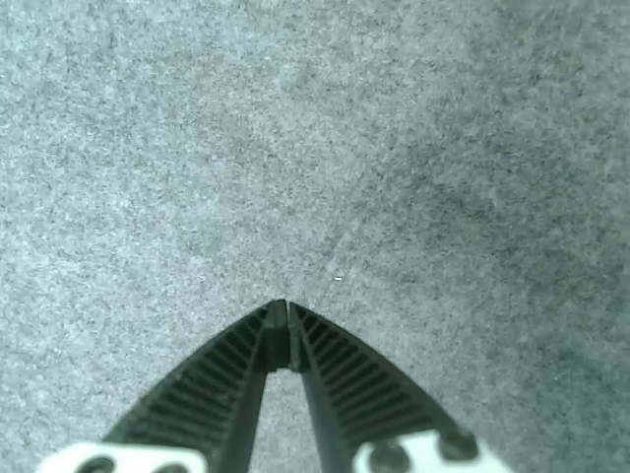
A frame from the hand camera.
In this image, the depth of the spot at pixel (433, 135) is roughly 20.1 centimetres.
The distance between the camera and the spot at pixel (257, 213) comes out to 20.8 centimetres.
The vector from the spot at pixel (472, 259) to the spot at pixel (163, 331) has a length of 15.0 centimetres.
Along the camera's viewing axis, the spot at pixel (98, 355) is 21.7 centimetres out.
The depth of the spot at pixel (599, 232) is 20.2 centimetres.
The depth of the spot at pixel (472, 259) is 20.7 centimetres.
